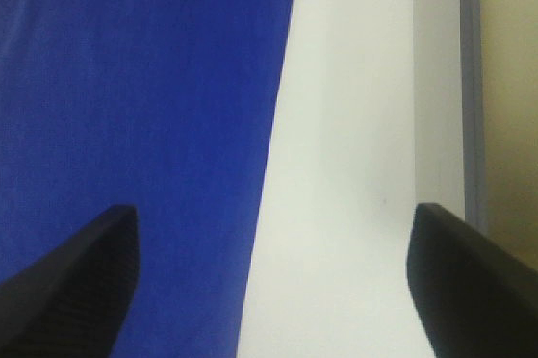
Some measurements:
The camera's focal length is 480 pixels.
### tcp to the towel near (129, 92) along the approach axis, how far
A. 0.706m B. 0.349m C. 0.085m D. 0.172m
B

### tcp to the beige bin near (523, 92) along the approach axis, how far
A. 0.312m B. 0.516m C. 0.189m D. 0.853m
A

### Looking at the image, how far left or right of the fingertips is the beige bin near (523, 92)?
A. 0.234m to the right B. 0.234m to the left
A

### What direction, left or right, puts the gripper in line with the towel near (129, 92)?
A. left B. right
A

